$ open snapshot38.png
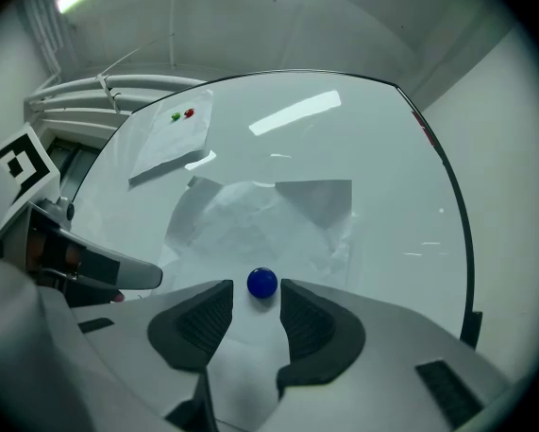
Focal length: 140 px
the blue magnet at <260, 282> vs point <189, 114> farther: point <189, 114>
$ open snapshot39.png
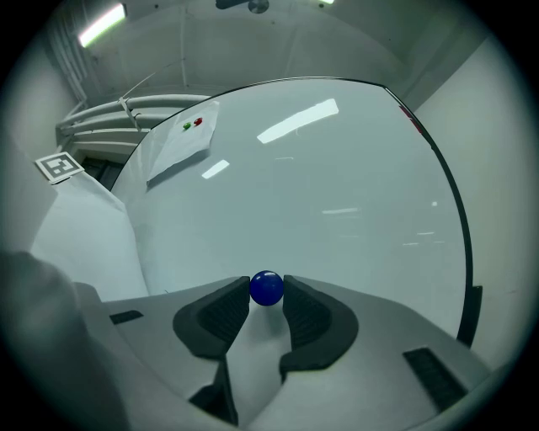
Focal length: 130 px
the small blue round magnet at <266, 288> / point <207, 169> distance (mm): 199
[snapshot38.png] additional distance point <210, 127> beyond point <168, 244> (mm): 81
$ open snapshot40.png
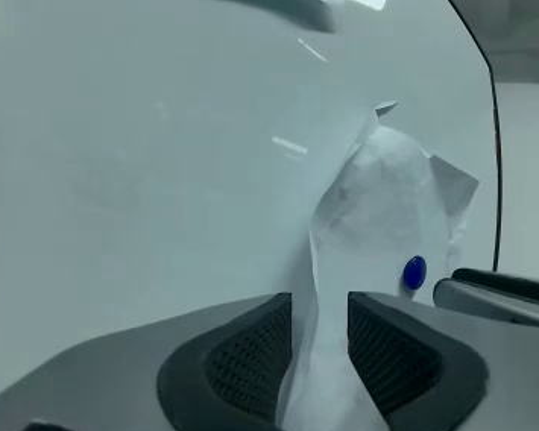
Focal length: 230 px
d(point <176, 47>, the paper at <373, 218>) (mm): 159
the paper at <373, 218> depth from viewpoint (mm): 149
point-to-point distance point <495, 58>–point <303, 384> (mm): 2263
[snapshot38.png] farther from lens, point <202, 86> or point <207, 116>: point <202, 86>
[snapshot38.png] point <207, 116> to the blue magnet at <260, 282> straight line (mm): 340
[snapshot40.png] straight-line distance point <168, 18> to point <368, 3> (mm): 185
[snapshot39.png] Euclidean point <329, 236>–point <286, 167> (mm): 102
